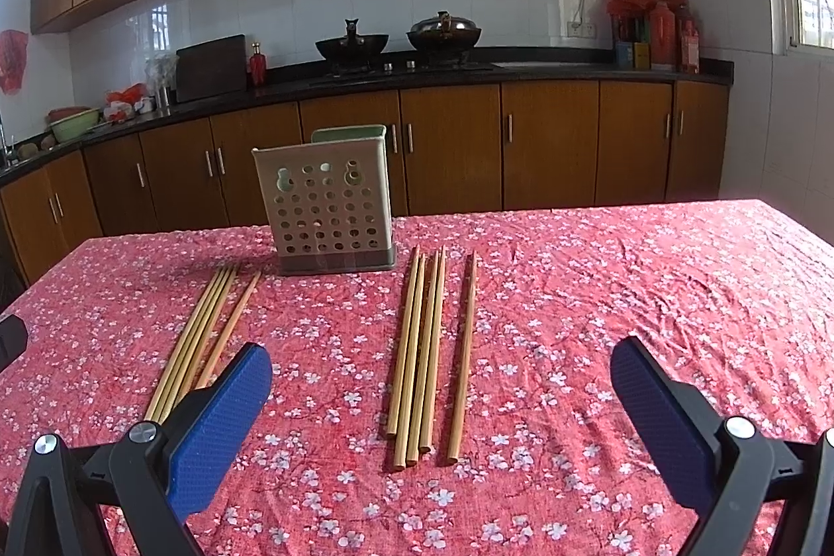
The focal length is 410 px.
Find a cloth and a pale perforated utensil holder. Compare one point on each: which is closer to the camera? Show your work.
Cloth: pixel (536, 544), depth ≈ 16.2 cm
Pale perforated utensil holder: pixel (323, 188), depth ≈ 39.4 cm
Compare the depths: 16.2 < 39.4
Closer to the camera: cloth
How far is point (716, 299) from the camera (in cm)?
34.0
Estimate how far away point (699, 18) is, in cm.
164.2
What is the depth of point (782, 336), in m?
0.268
